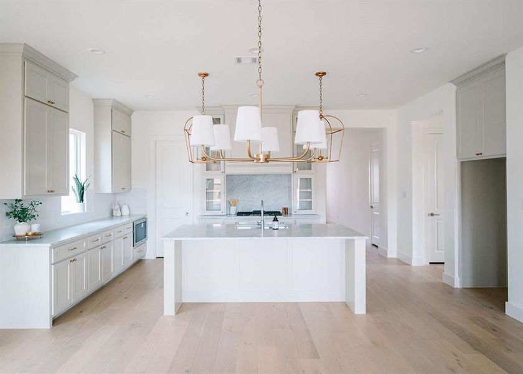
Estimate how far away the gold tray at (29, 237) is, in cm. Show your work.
Edges: (13, 237), (43, 234)
Real span: about 30.7 cm
Span in pixels = sqrt((43 - 13)^2 + (237 - 234)^2) = 30 px
Focal length: about 350 px
Depth = focal length * real span / span in pixels = 350 * 30.7 / 30 = 358.2 cm
